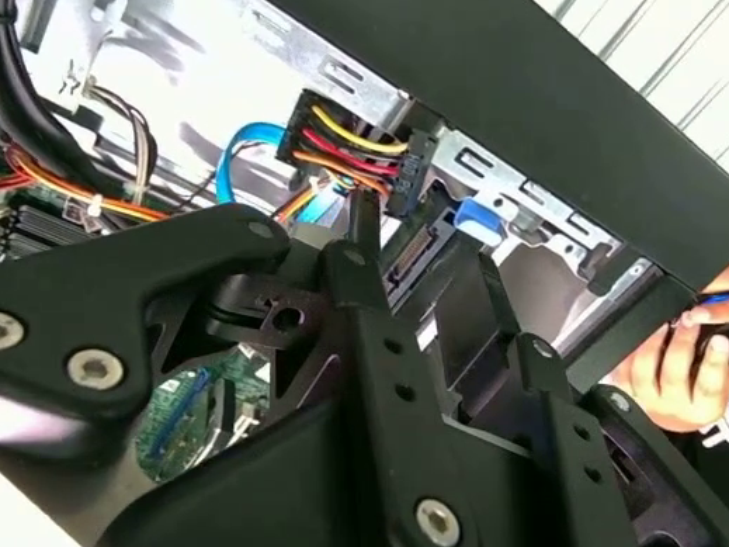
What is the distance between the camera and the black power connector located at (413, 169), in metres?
0.147 m
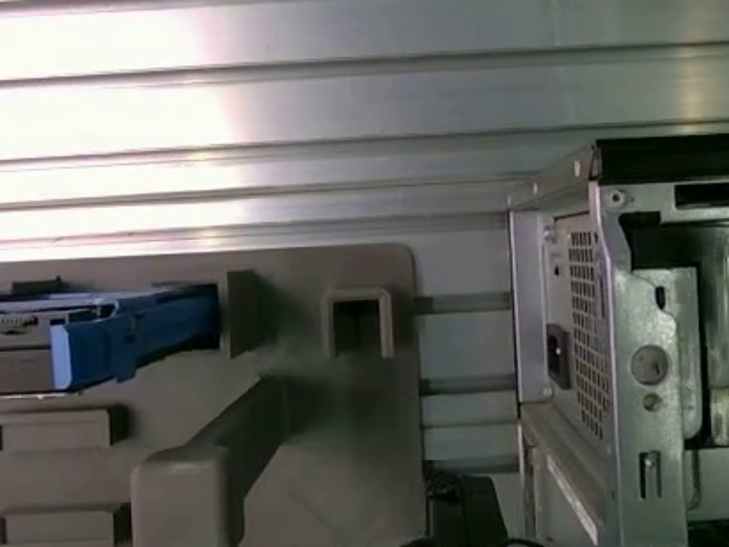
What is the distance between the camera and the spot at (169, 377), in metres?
0.346 m
